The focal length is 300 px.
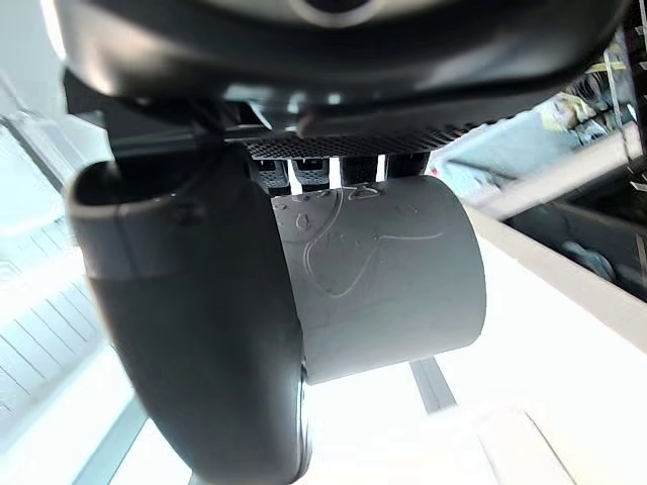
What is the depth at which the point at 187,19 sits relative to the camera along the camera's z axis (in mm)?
39

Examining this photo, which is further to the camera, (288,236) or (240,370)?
(288,236)

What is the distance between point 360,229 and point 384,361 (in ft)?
0.132

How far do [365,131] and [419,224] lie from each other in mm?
43

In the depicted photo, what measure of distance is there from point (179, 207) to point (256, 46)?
25 mm

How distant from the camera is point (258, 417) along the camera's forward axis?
6.1cm

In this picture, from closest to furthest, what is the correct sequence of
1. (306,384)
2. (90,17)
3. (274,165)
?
(90,17)
(306,384)
(274,165)

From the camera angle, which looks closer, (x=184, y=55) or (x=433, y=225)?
(x=184, y=55)

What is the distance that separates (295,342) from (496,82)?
64mm

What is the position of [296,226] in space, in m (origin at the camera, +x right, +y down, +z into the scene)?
(-0.010, -0.006, 0.091)

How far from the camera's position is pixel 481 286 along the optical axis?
93 mm

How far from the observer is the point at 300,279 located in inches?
3.26

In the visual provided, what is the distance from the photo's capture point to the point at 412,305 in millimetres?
89

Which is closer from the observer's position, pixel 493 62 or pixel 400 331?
pixel 493 62

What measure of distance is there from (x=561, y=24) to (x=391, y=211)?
59 millimetres

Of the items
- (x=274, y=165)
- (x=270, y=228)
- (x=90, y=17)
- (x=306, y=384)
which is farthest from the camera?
(x=274, y=165)

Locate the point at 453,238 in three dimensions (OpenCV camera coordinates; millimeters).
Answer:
(37, -2, 93)

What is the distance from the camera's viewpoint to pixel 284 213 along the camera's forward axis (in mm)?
94

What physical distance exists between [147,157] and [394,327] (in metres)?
0.073

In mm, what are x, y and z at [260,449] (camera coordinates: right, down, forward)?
(-14, 42, 63)

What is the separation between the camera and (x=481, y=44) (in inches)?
1.75

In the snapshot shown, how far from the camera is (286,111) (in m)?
0.053

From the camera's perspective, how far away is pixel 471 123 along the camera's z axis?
63 millimetres
